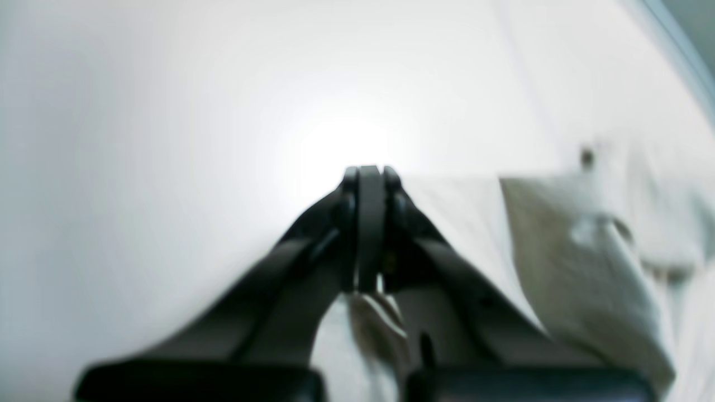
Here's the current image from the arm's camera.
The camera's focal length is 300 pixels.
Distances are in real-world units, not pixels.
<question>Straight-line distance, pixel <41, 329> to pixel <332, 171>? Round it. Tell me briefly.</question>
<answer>roughly 0.16 metres</answer>
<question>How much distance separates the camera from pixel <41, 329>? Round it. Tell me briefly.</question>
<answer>Somewhere near 0.13 metres.</answer>
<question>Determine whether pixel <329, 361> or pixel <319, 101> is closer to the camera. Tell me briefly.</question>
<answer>Pixel <329, 361>, by the look of it.</answer>
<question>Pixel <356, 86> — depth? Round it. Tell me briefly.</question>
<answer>Around 0.21 metres.</answer>
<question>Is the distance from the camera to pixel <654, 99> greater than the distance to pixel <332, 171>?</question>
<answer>yes</answer>
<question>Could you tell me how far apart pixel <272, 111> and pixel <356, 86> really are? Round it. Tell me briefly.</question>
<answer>~0.06 metres</answer>
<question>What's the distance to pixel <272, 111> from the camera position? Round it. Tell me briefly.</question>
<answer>Pixel <272, 111> sits about 0.19 metres away.</answer>
